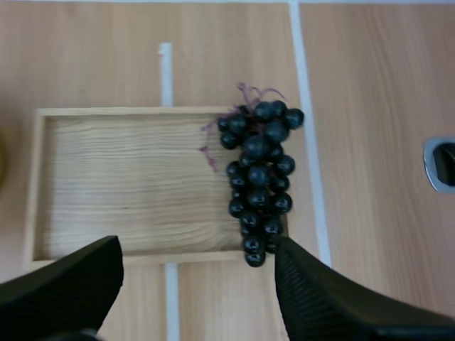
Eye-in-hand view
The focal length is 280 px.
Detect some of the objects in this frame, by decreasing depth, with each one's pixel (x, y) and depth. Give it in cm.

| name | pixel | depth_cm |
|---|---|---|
| wooden tray | [141, 176] | 29.2 |
| black grape bunch | [259, 183] | 24.8 |

